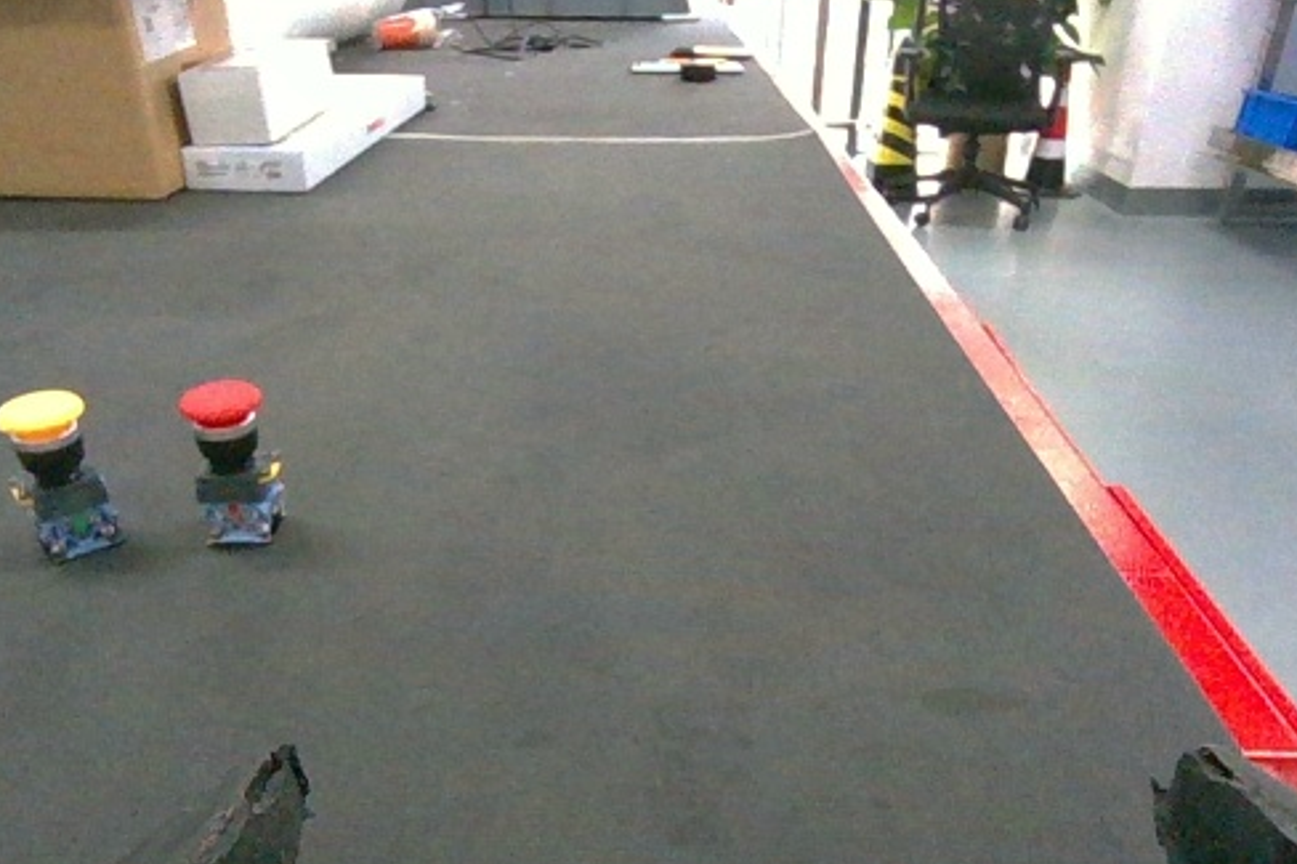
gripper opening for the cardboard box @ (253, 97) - 9.6 cm
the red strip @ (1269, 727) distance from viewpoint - 44.0 cm
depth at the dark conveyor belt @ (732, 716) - 44.0 cm
